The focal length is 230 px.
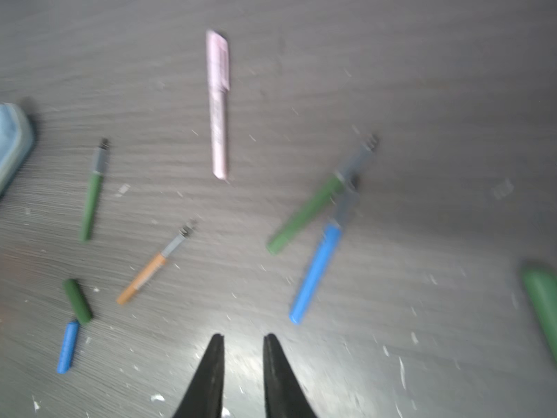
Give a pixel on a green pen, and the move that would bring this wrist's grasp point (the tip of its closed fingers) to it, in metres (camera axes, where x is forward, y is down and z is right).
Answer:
(306, 214), offset (0.112, -0.047, 0.035)

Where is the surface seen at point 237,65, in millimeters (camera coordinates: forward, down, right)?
(234, -136, -43)

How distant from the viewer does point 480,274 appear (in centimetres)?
17.6

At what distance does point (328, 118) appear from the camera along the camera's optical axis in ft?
0.69

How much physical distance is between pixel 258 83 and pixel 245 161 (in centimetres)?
7.2

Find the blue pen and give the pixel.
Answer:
(316, 275)

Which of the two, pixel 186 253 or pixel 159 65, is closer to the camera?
pixel 186 253

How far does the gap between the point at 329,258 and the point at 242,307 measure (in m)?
0.09

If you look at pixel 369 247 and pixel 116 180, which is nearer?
pixel 369 247

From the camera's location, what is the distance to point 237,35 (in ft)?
0.78

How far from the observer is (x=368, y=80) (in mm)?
204

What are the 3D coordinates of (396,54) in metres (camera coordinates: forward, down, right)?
(0.201, -0.114, 0.092)

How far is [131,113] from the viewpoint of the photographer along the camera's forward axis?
26.5cm

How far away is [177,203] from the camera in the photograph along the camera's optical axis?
0.784 ft

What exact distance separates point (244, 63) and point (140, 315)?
272 millimetres

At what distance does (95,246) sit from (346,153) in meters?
0.30

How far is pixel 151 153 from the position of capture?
0.827 ft

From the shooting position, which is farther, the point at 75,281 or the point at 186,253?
the point at 75,281

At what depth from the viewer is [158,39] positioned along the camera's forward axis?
26.3cm
